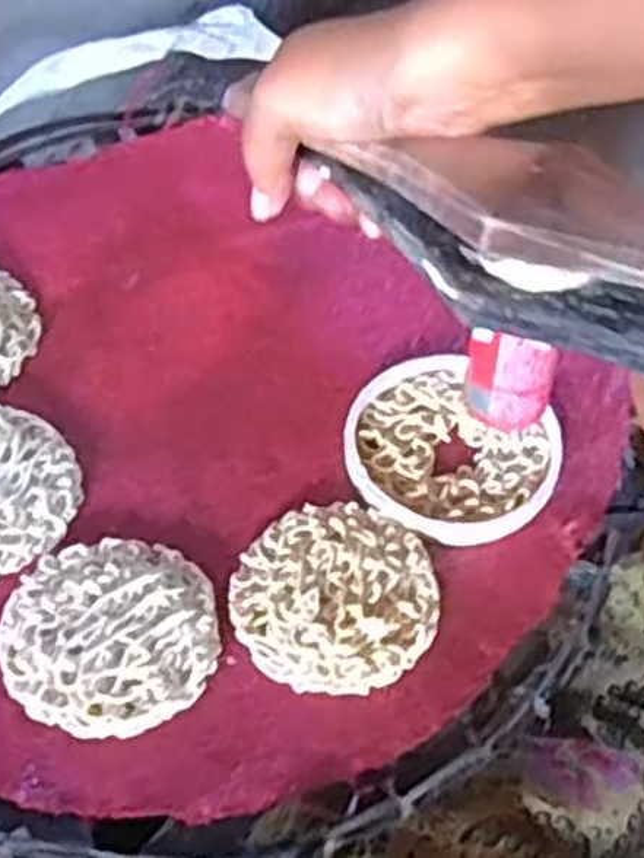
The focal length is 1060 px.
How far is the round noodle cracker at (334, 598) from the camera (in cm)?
39.8
